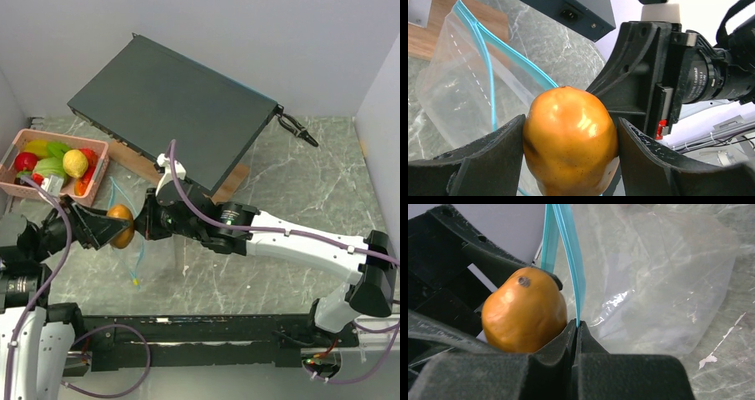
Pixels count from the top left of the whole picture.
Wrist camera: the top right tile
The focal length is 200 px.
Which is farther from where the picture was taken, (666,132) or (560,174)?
(666,132)

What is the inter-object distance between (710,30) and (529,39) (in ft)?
1.979

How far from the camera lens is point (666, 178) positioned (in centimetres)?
6.0

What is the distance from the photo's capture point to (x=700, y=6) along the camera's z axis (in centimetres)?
66.3

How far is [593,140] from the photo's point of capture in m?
0.114

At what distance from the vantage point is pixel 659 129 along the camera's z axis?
0.174 meters

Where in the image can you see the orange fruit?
(570, 145)

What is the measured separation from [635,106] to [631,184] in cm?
8.9

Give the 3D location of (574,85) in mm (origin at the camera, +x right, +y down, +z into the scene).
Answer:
(-22, -41, 649)

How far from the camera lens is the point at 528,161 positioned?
0.414 ft

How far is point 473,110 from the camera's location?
0.381 metres

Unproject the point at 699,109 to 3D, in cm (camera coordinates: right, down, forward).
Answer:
(29.7, 2.8, 49.7)

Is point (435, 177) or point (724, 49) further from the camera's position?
point (724, 49)

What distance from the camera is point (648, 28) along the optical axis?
5.94 inches

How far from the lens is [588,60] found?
786mm

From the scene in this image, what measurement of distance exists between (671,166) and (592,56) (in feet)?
2.579

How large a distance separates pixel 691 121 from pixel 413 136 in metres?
0.911

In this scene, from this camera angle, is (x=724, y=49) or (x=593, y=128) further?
(x=724, y=49)
